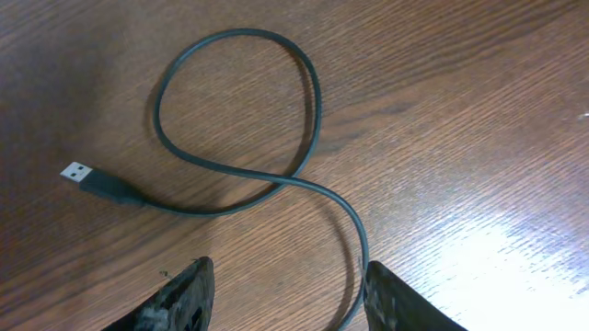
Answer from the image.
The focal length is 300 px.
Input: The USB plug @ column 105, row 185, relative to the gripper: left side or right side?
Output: Left.
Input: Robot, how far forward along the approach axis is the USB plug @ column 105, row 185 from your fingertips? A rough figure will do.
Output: 0.09 metres.
